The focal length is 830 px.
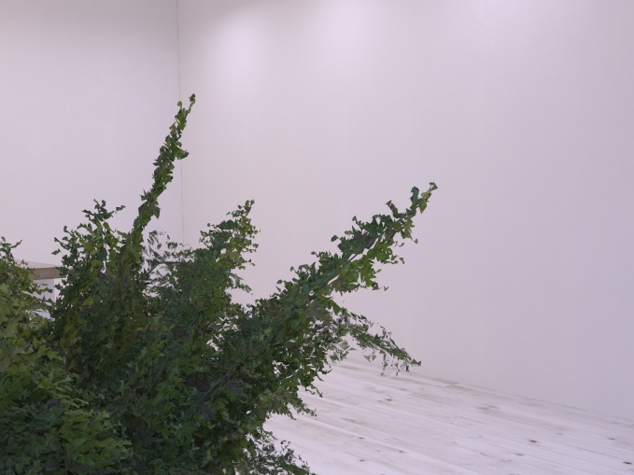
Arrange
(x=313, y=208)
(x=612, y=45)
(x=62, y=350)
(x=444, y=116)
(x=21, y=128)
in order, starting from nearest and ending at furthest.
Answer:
(x=62, y=350) → (x=612, y=45) → (x=444, y=116) → (x=313, y=208) → (x=21, y=128)

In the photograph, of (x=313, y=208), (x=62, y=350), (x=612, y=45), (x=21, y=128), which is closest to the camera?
(x=62, y=350)

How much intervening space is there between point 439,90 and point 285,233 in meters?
1.78

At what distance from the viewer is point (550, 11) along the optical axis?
169 inches

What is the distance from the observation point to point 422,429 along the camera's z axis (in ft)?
12.8

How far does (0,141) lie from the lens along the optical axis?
20.8 feet

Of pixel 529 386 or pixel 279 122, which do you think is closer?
pixel 529 386

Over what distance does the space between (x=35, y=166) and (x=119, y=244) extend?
0.97m

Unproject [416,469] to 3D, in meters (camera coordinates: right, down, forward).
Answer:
(0.40, 0.93, 3.31)

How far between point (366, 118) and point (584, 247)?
70.3 inches

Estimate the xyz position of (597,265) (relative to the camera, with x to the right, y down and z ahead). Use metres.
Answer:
(1.37, 0.14, 4.14)

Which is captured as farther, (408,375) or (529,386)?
(408,375)

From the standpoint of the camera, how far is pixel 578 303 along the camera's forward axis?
4229 mm

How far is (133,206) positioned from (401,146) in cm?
285

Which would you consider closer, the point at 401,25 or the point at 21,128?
the point at 401,25

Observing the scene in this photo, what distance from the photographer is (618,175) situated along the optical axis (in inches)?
159

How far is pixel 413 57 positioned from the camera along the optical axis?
5.07 meters

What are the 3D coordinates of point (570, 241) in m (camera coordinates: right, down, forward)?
(1.28, 0.02, 4.25)

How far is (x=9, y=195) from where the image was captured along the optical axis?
6408 mm

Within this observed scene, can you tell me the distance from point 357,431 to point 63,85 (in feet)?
13.7

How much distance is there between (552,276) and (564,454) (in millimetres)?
1108

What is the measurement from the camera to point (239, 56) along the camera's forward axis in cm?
655

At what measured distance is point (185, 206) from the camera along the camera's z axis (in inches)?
289
